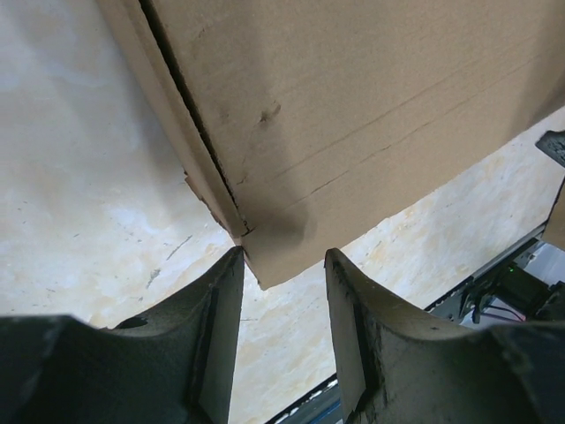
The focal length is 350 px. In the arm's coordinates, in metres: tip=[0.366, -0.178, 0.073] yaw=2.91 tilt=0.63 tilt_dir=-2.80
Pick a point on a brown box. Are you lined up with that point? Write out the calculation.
Brown box: at (312, 117)
Going straight down, the gripper lands at: (284, 251)
Gap right in the image ≈ 0.008 m
Gap up in the image ≈ 0.061 m
Image right, in the arm's axes = (cos(yaw), sin(yaw)) = (cos(2.91), sin(2.91)) = (-0.973, 0.230)
Image up, in the arm's axes = (-sin(yaw), cos(yaw)) = (-0.230, -0.973)
Move = gap right × image right + gap up × image up = 0.008 × (-0.973, 0.230) + 0.061 × (-0.230, -0.973) = (-0.022, -0.058) m
Target = tip + move = (0.366, -0.178) + (-0.022, -0.058) = (0.344, -0.236) m
Length of the move = √((-0.022)² + (-0.058)²) = 0.062 m
Lined up (within 0.02 m)? 0.062 ≥ 0.02, so no
